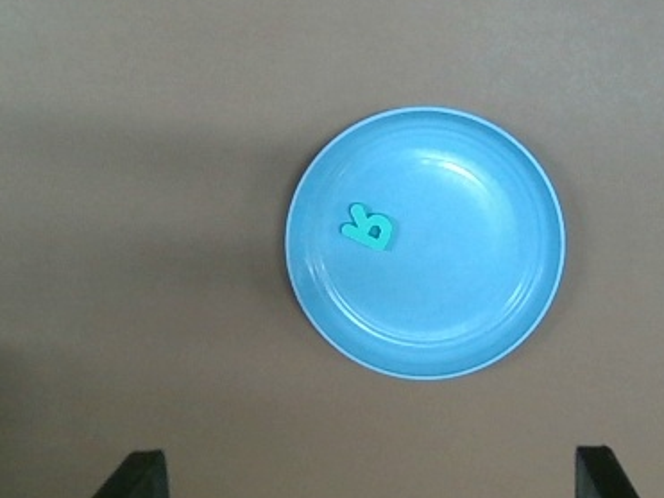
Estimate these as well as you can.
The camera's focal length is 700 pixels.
**Question:** Along the approach axis only, how far from the fingertips to the blue plate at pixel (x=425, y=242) in m?
**Answer:** 0.345 m

**Question:** Gripper needs to go left or right to reach the blue plate?
**Answer:** right

